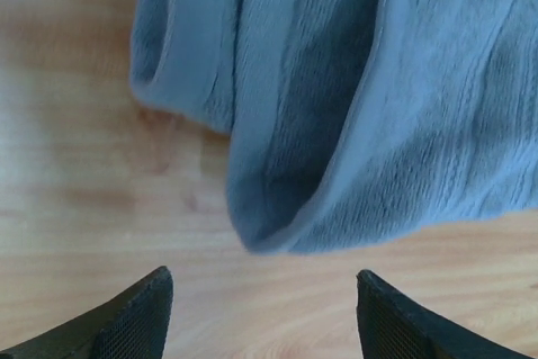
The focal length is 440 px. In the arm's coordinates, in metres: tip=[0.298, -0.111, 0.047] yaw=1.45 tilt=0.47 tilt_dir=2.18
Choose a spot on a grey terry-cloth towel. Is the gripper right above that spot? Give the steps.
Grey terry-cloth towel: pixel (397, 91)
Where the gripper would land: (229, 225)
Error right in the picture ≈ 0.055 m
Error up in the picture ≈ 0.055 m
Picture right, in the arm's axes = (cos(yaw), sin(yaw)) = (cos(1.45), sin(1.45)) = (0.121, 0.993)
Picture up, in the arm's axes = (-sin(yaw), cos(yaw)) = (-0.993, 0.121)
Move = error right × picture right + error up × picture up = 0.055 × (0.121, 0.993) + 0.055 × (-0.993, 0.121) = (-0.048, 0.061) m
New position = tip + move = (0.298, -0.111) + (-0.048, 0.061) = (0.250, -0.050) m
Length of the move = √((-0.048)² + 0.061²) = 0.078 m
Lined up (within 0.02 m)? 0.078 ≥ 0.02, so no
